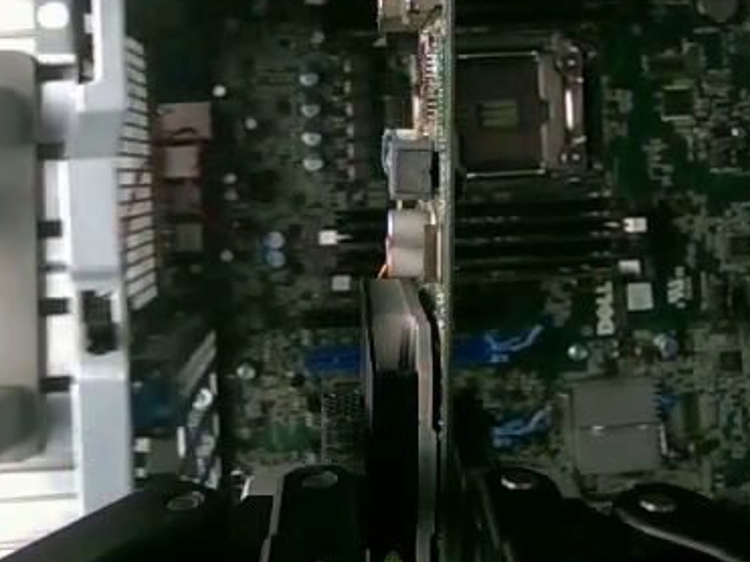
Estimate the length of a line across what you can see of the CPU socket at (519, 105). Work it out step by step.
Real span ~ 6.4 cm
Edge pixels: (516, 46), (524, 175)
Span in pixels = sqrt((524 - 516)**2 + (175 - 46)**2) = 129 px
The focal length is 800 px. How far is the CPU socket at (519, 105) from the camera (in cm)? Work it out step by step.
Distance = focal length * real span / span in pixels = 800 * 6.4 / 129 = 39.7 cm
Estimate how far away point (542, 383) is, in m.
0.40
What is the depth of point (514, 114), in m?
0.39
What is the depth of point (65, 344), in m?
0.41
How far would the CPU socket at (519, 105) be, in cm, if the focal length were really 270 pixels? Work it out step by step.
Distance = focal length * real span / span in pixels = 270 * 6.4 / 129 = 13.4 cm
